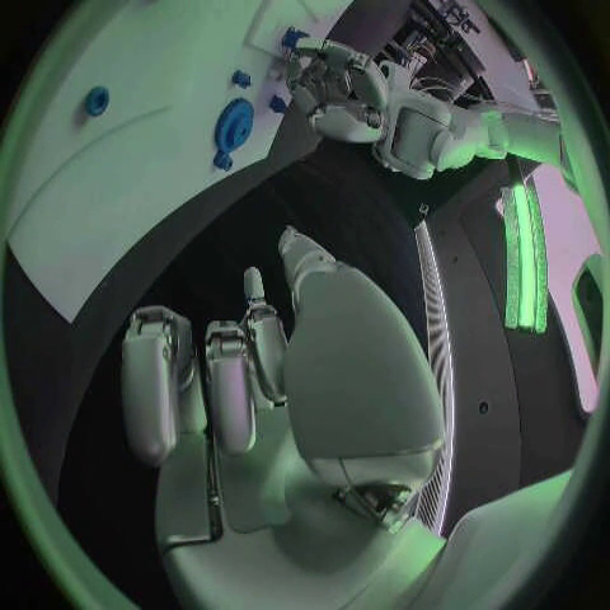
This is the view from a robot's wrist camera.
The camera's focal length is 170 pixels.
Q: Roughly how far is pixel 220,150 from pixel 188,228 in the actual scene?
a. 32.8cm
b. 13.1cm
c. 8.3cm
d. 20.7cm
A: b
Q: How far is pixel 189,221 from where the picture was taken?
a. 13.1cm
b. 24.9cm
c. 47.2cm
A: b
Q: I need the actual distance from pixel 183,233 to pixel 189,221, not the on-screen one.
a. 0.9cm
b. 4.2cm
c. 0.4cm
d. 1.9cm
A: d
